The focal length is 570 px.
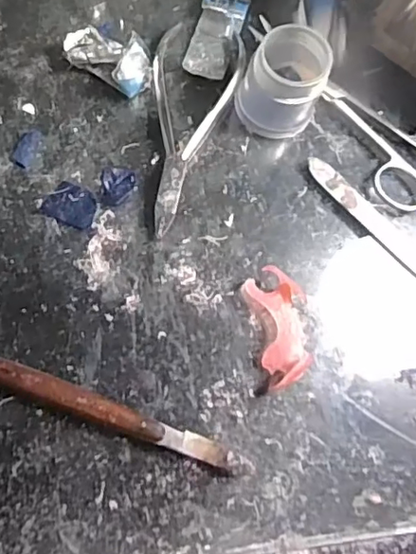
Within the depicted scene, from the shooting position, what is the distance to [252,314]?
0.30 m

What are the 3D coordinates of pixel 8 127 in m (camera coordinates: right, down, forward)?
(-0.112, -0.084, 0.300)

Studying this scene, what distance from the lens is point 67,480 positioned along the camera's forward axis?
27.5cm

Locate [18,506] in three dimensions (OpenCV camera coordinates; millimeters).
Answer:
(-86, 99, 271)

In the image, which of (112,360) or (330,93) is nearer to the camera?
(112,360)

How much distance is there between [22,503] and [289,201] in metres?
0.20

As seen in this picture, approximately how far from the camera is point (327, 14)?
0.32 meters

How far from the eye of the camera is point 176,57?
1.064 ft

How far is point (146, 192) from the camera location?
303 mm

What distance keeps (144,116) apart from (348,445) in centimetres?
19.5

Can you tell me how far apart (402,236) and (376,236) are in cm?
1.3

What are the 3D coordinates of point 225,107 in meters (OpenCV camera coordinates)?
(0.009, -0.098, 0.316)

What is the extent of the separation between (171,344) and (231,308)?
0.114ft

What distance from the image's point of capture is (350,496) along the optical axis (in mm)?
291

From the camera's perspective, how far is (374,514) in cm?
29.1

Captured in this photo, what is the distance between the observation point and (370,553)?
290 millimetres

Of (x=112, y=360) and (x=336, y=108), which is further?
(x=336, y=108)

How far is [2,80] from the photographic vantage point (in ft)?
1.00

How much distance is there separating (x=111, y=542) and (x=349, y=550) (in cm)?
10.5

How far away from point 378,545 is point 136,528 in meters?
0.11
